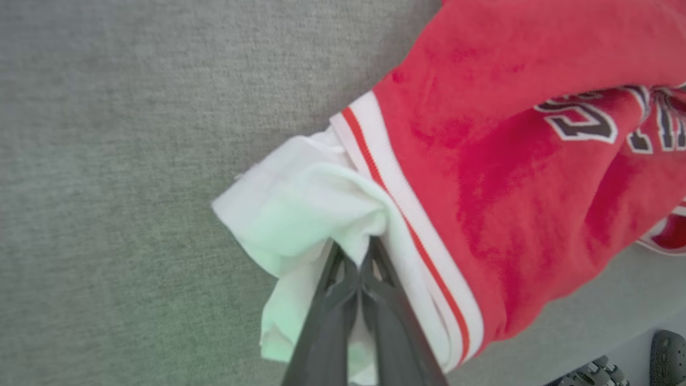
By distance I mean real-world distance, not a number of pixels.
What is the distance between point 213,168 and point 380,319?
74mm

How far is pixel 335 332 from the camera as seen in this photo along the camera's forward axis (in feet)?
0.218

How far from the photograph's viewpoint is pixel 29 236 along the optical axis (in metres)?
0.096

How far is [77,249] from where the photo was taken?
0.100 m

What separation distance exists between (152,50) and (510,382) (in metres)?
0.209

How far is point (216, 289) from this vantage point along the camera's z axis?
0.364 feet

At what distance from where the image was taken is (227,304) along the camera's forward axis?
112mm

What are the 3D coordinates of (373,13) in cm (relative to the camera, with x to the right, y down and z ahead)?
(1.2, -6.9, 11.9)

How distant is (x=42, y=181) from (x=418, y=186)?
4.59 inches

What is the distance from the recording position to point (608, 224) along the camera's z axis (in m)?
0.121

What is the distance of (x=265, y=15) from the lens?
0.110 meters

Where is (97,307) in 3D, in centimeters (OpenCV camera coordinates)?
(-7.9, 3.7, 10.2)

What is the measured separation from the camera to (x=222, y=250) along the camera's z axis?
0.361ft

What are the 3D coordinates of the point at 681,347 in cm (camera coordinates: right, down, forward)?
(83.4, 38.4, 68.5)

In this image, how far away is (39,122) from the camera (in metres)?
0.096

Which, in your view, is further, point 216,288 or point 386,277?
point 216,288

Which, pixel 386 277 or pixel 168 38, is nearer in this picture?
pixel 386 277

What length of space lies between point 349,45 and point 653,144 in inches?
5.65

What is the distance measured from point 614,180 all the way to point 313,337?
14.2 cm

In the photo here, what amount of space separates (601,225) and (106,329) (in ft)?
0.615
